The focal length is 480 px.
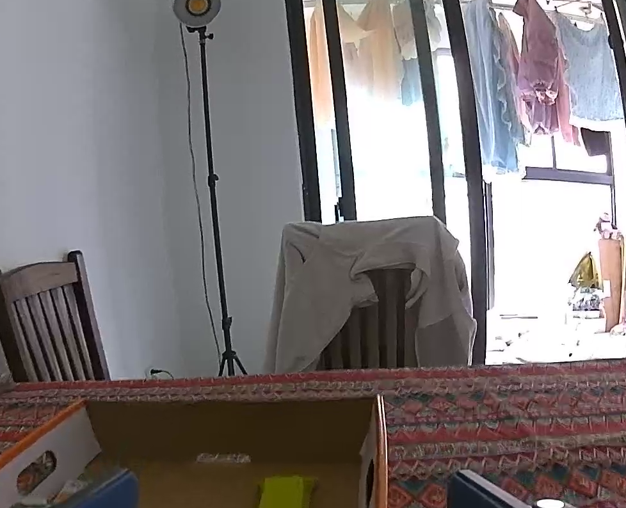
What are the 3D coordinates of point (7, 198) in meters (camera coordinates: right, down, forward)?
(-0.725, -0.175, 0.979)

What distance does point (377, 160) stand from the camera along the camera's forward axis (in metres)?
2.133

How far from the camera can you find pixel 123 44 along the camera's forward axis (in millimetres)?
1640

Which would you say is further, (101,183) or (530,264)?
(530,264)

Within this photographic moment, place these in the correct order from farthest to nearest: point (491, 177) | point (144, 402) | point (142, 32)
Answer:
point (491, 177)
point (142, 32)
point (144, 402)

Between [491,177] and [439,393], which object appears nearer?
[439,393]

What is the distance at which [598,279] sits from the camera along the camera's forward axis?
11.339 ft

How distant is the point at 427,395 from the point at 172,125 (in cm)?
174.6

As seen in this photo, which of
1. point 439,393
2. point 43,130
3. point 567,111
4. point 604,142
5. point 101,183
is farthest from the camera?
point 604,142

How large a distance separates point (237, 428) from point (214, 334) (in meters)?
1.563

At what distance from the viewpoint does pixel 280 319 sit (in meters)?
1.283

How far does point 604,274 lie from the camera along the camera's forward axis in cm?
343.2

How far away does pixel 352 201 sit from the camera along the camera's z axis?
2080 millimetres

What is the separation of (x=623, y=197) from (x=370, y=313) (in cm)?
329.5

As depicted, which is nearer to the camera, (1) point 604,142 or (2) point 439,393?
(2) point 439,393

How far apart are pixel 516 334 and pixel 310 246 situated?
2690 millimetres

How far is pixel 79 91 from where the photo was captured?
132.8 cm

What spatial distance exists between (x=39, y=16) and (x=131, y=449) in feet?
4.138

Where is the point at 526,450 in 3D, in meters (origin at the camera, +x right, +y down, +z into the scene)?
(0.222, 0.189, 0.421)

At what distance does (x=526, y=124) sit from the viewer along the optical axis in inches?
102.42

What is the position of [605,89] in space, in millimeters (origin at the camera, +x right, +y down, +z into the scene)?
(1896, -1197, 2590)

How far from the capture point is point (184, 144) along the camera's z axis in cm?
198.0

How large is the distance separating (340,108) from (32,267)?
145.4cm
